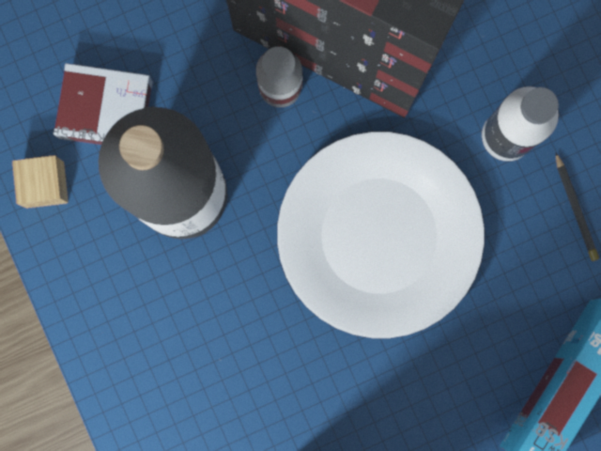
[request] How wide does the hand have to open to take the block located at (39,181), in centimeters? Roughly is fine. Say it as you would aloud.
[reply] five centimetres
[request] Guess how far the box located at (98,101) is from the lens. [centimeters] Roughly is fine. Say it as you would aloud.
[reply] one hundred fourteen centimetres
